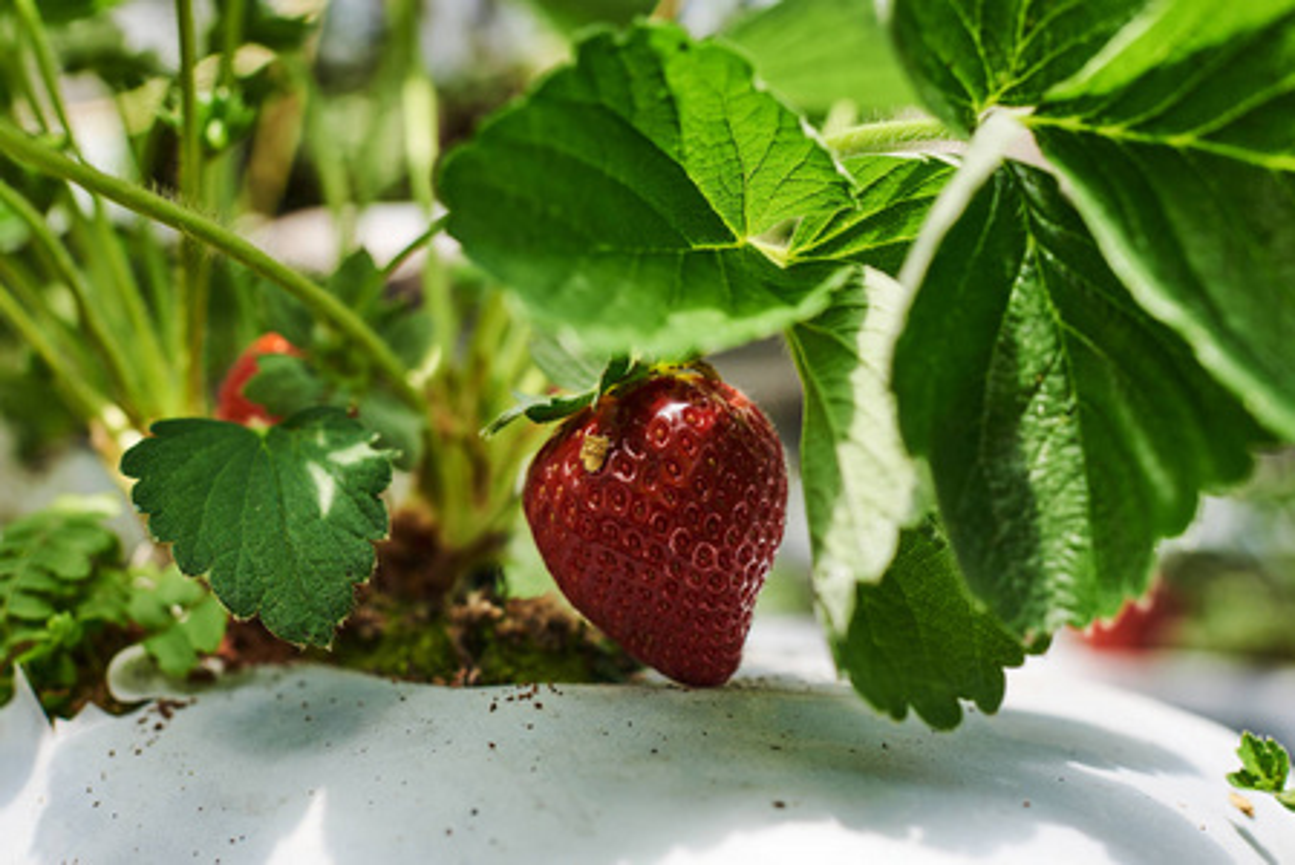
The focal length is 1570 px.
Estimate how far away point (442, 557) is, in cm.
29.5
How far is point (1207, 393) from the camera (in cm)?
19.0
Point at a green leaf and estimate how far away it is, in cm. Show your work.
Position in the image: (1051, 413)
Opposite edges: (993, 177), (1114, 609)
Size in pixels = √((1114 − 993)² + (609 − 177)²) = 449 px
True size ≈ 5.4 cm
Depth = focal length × true size ÷ size in pixels = 1570 × 5.4 ÷ 449 = 18.9 cm
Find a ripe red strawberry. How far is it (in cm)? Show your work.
Position in the image: (664, 520)
Opposite edges: (647, 379), (682, 681)
Size in pixels = √((682 − 647)² + (681 − 379)²) = 304 px
True size ≈ 4.2 cm
Depth = focal length × true size ÷ size in pixels = 1570 × 4.2 ÷ 304 = 21.7 cm
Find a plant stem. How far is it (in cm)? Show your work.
Position in the image: (889, 136)
Opposite edges: (829, 145), (950, 131)
Size in pixels = √((950 − 829)² + (145 − 131)²) = 122 px
True size ≈ 1.7 cm
Depth = focal length × true size ÷ size in pixels = 1570 × 1.7 ÷ 122 = 21.9 cm
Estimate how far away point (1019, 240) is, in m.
0.195
